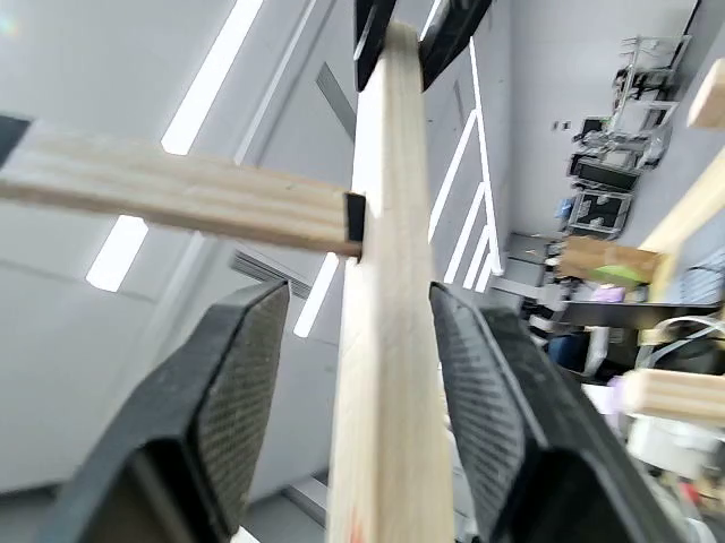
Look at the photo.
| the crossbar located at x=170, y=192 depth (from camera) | 0.111 m |
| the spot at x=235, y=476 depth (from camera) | 0.066 m |
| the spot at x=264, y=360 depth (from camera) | 0.081 m |
